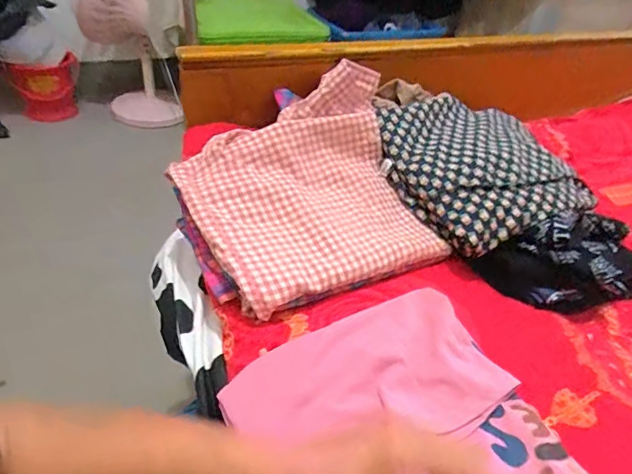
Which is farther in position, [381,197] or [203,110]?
[203,110]

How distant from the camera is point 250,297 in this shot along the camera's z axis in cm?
45.3

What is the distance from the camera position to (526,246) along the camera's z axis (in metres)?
0.56

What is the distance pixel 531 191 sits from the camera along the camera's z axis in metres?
0.59

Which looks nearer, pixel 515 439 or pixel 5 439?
pixel 5 439

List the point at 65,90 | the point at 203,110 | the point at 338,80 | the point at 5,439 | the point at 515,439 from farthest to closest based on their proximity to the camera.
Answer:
the point at 65,90, the point at 203,110, the point at 338,80, the point at 515,439, the point at 5,439

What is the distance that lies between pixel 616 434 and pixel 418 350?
0.621 feet

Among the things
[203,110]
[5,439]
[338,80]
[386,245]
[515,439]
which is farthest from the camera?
[203,110]

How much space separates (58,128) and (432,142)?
1745mm

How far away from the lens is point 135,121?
6.071ft

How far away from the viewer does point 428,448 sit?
28.0cm

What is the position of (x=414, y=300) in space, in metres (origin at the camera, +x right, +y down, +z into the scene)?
(0.106, 0.069, 0.503)

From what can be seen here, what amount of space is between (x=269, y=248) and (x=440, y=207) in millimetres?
225

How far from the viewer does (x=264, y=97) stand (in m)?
0.69

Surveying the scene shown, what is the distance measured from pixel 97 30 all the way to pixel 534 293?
1827 millimetres

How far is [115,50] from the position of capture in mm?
1900

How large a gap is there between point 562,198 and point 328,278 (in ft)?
1.09

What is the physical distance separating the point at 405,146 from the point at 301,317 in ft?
0.93

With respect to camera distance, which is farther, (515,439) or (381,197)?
(381,197)

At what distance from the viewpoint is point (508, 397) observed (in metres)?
0.43

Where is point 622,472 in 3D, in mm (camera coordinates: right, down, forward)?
(261, 201, 396)

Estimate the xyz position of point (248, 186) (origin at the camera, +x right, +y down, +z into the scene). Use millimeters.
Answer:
(-78, -58, 542)

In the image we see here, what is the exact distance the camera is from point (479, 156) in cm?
61.5
